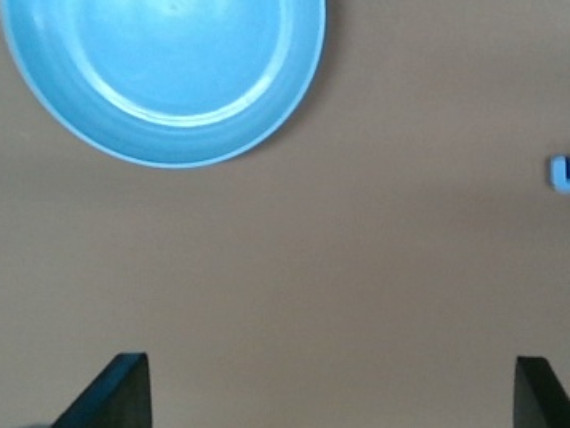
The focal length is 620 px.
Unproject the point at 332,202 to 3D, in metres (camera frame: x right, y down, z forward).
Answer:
(0.034, -0.009, 0.430)

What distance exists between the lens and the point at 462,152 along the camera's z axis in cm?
40.4

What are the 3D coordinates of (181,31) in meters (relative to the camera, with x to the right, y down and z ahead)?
(-0.066, -0.118, 0.401)

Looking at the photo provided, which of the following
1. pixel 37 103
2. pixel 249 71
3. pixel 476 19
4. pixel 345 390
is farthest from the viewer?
pixel 345 390

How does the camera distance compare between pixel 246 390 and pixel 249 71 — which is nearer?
pixel 249 71

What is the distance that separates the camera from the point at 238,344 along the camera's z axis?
47.9 centimetres

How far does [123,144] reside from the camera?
0.418 metres

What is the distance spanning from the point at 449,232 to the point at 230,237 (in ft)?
0.505

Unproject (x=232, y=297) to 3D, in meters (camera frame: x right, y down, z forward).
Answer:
(-0.037, 0.060, 0.466)

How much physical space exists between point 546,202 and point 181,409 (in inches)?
12.47

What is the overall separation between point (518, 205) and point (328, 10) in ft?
0.603

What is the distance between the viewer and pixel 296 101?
38.5 centimetres

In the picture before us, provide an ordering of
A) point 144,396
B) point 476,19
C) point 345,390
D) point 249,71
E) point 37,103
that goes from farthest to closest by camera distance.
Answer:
1. point 345,390
2. point 37,103
3. point 249,71
4. point 476,19
5. point 144,396

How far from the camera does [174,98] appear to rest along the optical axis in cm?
41.7

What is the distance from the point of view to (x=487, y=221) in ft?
1.371

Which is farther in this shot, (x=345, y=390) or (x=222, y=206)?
(x=345, y=390)

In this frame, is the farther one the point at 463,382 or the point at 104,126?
the point at 463,382

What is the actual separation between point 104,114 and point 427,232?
0.757 feet

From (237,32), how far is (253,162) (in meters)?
0.087

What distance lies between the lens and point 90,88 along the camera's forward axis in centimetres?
41.9

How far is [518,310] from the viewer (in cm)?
43.7

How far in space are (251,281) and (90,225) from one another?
4.74 inches

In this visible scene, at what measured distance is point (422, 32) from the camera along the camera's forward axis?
1.252 ft
